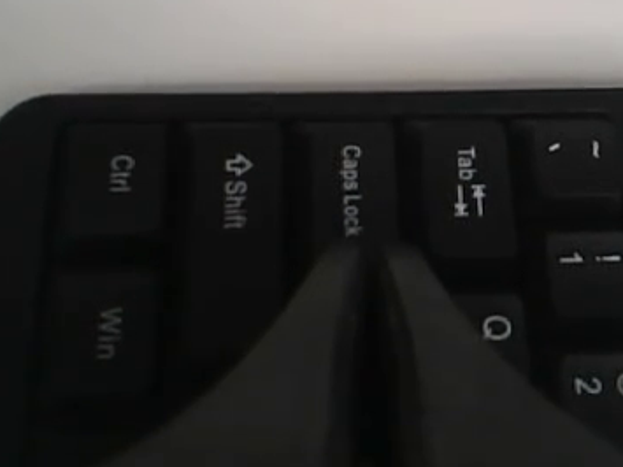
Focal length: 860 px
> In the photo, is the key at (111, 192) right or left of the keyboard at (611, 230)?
Left.
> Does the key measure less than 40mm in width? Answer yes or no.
Yes.
